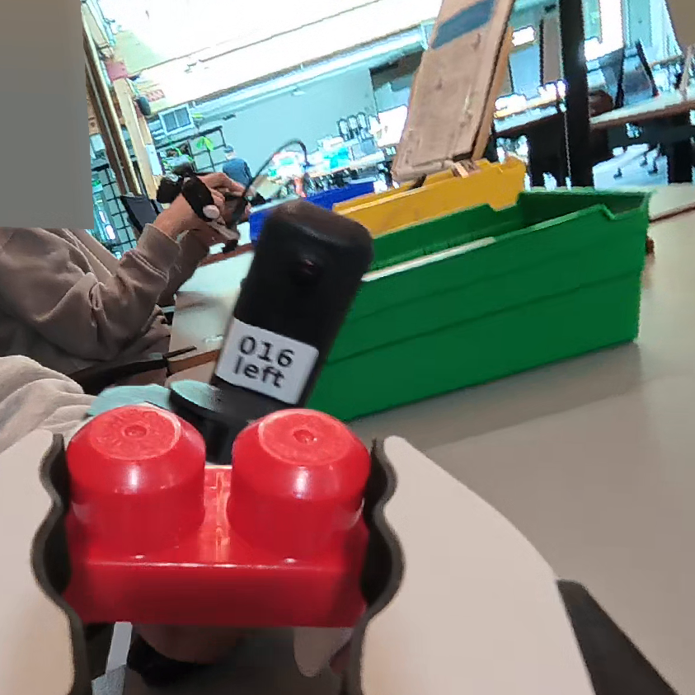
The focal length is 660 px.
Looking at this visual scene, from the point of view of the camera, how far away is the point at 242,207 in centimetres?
130.5

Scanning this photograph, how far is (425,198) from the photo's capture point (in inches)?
38.95

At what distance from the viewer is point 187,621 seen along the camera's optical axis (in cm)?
12.1

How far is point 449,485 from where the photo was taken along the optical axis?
0.378 ft

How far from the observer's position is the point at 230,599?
0.120 metres

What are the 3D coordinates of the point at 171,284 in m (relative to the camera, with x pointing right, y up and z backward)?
(-0.338, 0.111, -1.247)

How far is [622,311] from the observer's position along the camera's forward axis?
0.528 m

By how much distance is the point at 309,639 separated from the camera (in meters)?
0.211

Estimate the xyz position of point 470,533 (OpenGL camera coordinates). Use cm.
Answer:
(1.8, -2.9, -10.3)

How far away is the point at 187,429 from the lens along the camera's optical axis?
0.407ft

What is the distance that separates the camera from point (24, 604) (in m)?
0.074
